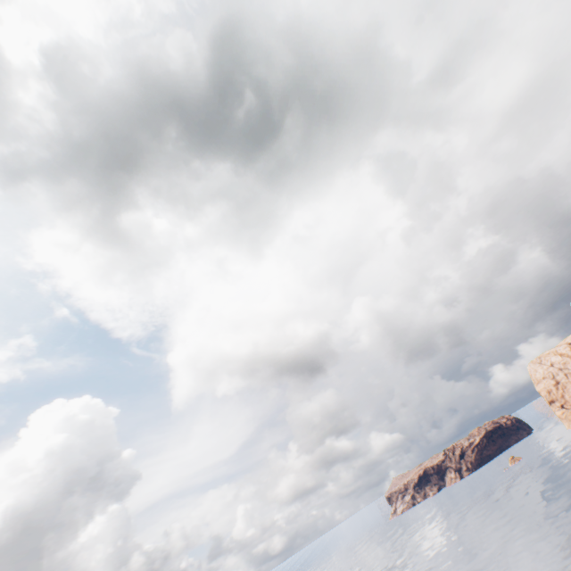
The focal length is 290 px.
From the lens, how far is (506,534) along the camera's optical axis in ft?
218

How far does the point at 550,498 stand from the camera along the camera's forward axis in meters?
70.0

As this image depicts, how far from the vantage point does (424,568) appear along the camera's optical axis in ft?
251

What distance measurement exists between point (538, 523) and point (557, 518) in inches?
185

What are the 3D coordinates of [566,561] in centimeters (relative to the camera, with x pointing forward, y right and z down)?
(4556, 4478, 4407)

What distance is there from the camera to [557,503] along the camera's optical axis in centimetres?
6550

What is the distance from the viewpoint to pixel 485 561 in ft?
199

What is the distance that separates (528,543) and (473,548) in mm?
18456

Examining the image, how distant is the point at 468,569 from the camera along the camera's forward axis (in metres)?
61.8

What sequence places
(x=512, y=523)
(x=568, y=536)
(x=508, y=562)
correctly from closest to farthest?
(x=568, y=536), (x=508, y=562), (x=512, y=523)

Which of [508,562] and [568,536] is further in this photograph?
[508,562]

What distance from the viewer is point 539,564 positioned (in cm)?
4906

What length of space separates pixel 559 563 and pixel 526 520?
26.1 m

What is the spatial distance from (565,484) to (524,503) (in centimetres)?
1148

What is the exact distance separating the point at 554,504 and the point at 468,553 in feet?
75.4

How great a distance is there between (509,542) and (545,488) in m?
26.7

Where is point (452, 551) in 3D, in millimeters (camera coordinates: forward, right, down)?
(75625, 44312, 70544)

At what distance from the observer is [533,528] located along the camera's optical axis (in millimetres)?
61625

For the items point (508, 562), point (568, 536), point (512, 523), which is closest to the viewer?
point (568, 536)

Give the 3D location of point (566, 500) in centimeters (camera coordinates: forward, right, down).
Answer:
(6462, 6351, 4857)

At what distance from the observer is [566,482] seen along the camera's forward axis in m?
73.2
